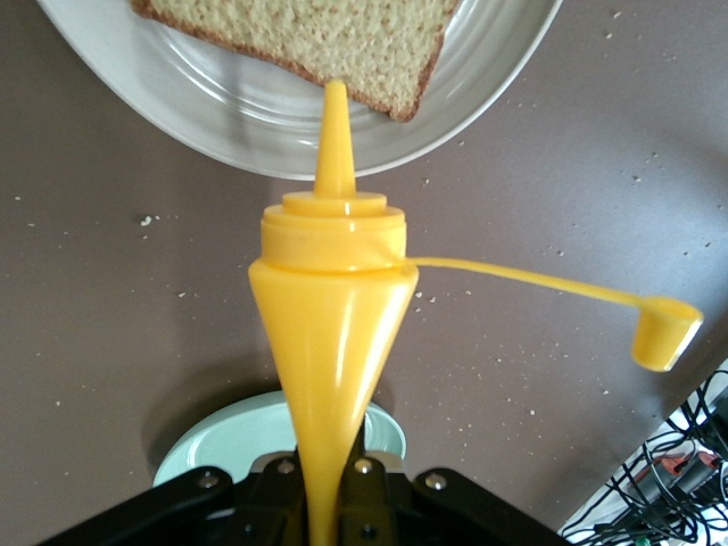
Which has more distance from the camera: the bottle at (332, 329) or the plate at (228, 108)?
the plate
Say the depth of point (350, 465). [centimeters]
11.8cm
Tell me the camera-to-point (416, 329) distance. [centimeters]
32.5cm
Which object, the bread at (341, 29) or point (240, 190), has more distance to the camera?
point (240, 190)
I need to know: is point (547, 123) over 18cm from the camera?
yes
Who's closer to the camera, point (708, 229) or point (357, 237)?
point (357, 237)
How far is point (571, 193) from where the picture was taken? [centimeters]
28.3cm
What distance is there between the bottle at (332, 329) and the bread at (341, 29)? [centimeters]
12.7cm
